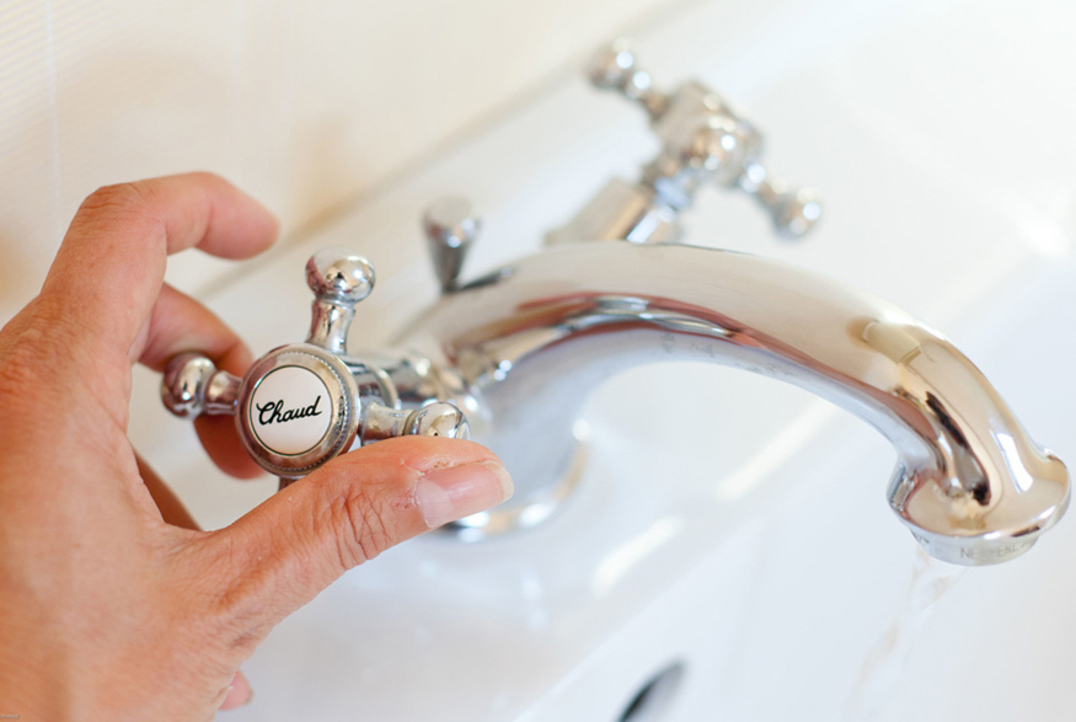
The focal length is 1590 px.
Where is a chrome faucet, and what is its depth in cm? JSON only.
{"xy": [649, 319], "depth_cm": 31.2}
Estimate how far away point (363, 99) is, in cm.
40.1
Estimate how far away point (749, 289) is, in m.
0.298
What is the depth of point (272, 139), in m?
0.383
